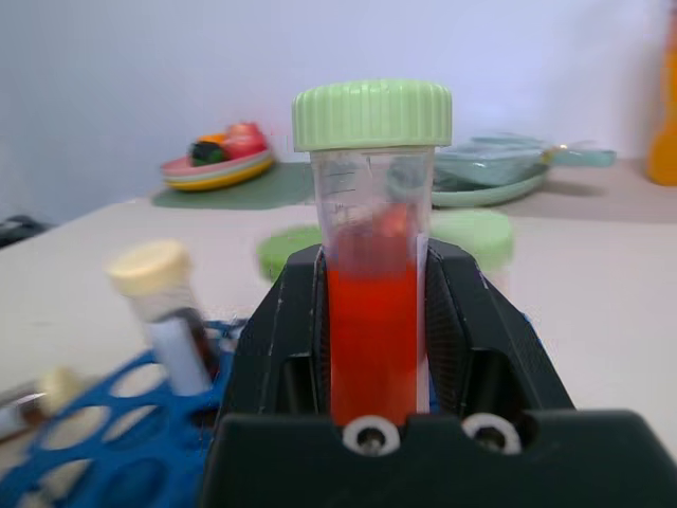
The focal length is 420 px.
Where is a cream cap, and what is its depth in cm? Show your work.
Location: (156, 265)
Endpoints: (113, 281), (187, 254)
Size in pixels = √((187 − 113)² + (281 − 254)²) = 79 px
Physical size ≈ 3.1 cm
Distance = focal length × physical size ÷ size in pixels = 420 × 3.1 ÷ 79 = 16.5 cm
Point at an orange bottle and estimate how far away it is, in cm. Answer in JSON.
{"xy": [657, 164], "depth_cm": 44.0}
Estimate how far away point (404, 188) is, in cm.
8.0
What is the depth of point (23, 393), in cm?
25.0
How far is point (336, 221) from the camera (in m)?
0.083
